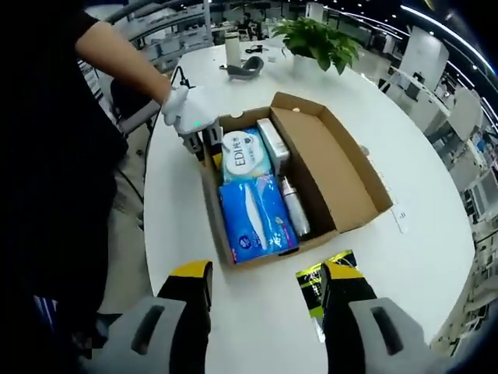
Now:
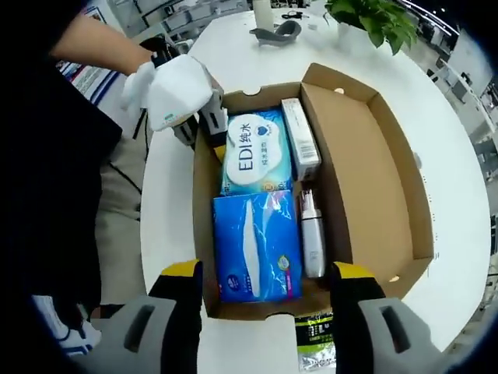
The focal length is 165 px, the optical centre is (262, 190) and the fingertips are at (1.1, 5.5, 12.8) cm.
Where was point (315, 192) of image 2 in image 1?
[288, 177]
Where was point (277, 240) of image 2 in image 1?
[271, 206]
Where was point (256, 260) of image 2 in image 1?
[259, 221]
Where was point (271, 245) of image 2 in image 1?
[267, 209]
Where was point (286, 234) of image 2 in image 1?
[276, 202]
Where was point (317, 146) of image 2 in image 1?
[286, 146]
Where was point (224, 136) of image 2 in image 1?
[220, 146]
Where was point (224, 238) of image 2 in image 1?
[232, 212]
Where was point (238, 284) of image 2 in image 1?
[249, 242]
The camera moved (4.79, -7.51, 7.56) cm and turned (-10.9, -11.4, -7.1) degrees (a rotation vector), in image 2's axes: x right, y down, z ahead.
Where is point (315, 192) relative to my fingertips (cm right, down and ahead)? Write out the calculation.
Match in image 1: (288, 177)
Lens distortion: small
Corrected for the turn = (288, 177) rotated by (10.9, 11.4, 7.1) degrees = (328, 149)
Disparity in y = 149 - 192 = -43 px
Pixels from centre = 149 - 190 = -41 px
Depth = (focal length * move down - pixels from centre * move ahead) / disparity = (165 * (-7.51) - (-41) * 7.56) / (-43) = (-1239.15 - (-309.96)) / (-43) = -929.19 / (-43) = 21.6 cm
Right of the camera ≈ 7.2 cm
Down from the camera ≈ 0.3 cm
From the fingertips = (right, down, depth) - fingertips = (7.2, 0.3, 21.6) - (1.1, 5.5, 12.8) = (6.1, -5.2, 8.8) cm
If I closed now, would that point be between the fingertips? no
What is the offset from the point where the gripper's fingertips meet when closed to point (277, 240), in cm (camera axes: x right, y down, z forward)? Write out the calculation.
Match in image 1: (271, 206)
Lens distortion: small
Corrected for the turn = (271, 206) rotated by (10.9, 11.4, 7.1) degrees = (305, 178)
Disparity in y = 178 - 240 = -62 px
Pixels from centre = 178 - 190 = -12 px
Depth = (focal length * move down - pixels from centre * move ahead) / disparity = (165 * (-7.51) - (-12) * 7.56) / (-62) = (-1239.15 - (-90.72)) / (-62) = -1148.43 / (-62) = 18.5 cm
Right of the camera ≈ 1.7 cm
Down from the camera ≈ 5.8 cm
From the fingertips = (right, down, depth) - fingertips = (1.7, 5.8, 18.5) - (1.1, 5.5, 12.8) = (0.6, 0.3, 5.7) cm
If I closed now, would that point be between the fingertips? no
